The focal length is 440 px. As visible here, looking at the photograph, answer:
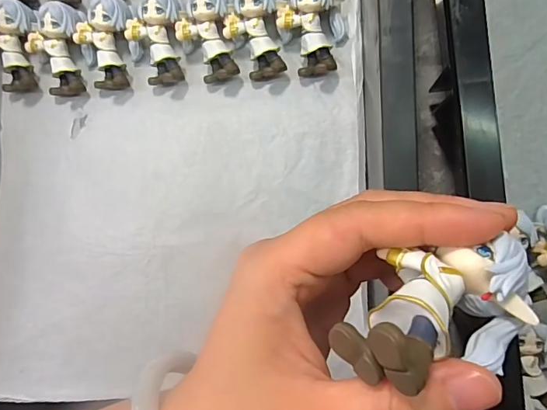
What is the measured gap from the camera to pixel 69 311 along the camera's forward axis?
0.982 ft

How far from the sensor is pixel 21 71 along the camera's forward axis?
12.36 inches

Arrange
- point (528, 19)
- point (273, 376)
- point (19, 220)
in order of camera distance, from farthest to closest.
point (19, 220) → point (528, 19) → point (273, 376)

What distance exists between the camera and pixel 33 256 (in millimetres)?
309

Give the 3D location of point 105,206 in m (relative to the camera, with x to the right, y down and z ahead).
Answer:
(-0.118, 0.001, 0.308)

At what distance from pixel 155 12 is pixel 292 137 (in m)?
0.12

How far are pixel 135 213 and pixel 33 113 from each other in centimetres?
11.5

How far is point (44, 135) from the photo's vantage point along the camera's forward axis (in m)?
0.32

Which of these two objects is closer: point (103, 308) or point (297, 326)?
point (297, 326)

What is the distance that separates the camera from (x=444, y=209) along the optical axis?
123mm

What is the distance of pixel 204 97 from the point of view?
0.31 meters

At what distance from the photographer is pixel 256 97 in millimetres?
309

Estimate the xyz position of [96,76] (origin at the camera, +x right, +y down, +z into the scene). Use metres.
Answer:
(-0.133, -0.097, 0.330)

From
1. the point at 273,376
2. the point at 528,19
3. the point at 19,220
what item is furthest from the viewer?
the point at 19,220

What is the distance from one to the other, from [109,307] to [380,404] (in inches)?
9.20

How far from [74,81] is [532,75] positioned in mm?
311

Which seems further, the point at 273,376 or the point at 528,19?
the point at 528,19

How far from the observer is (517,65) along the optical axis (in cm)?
28.6

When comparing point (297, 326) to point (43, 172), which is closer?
point (297, 326)

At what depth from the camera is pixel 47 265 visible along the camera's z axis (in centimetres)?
30.6

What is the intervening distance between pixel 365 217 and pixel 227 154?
0.19 m

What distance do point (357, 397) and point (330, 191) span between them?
19.6cm

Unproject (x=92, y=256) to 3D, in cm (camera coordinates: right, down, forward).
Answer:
(-12.4, 3.5, 30.2)
